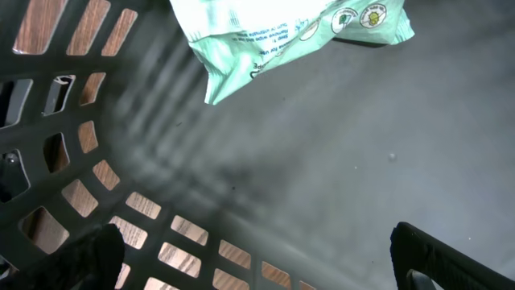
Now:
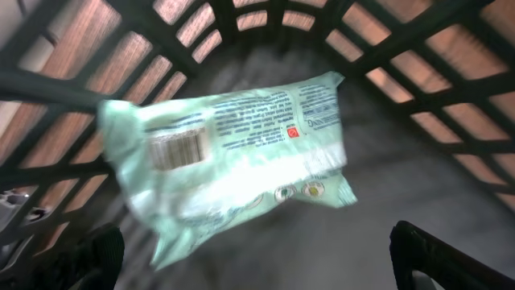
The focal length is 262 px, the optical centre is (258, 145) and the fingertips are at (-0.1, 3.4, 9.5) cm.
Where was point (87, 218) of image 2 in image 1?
[123, 71]
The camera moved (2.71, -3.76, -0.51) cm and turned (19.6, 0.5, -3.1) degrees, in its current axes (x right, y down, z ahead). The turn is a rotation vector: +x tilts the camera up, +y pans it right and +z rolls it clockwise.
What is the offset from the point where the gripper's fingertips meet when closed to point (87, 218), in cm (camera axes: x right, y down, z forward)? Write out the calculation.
Same point in image 1: (123, 71)
Lens distortion: small
With the camera's turn undone = (123, 71) rotated by (-19.6, -0.5, 3.1) degrees = (127, 155)
Parallax in y = 155 − 218 = -63 px
Pixels from centre = 155 − 145 = 10 px
Depth = (focal length × move down − pixels from centre × move ahead) / parallax = (262 × (-3.76) − 10 × (-0.51)) / (-63) = (-985.12 − (-5.1)) / (-63) = -980.02 / (-63) = 15.6 cm
Right of the camera = (x − centre x) × depth / focal length = (87 − 258) × 15.6 / 262 = -10.2 cm
Down from the camera = (y − centre y) × depth / focal length = (218 − 145) × 15.6 / 262 = 4.3 cm
Offset = (right, down, depth) − fingertips = (-10.2, 4.3, 15.6) − (-0.1, 3.4, 9.5) = (-10.1, 0.9, 6.1) cm
Would closing now pinch that exact spot? no
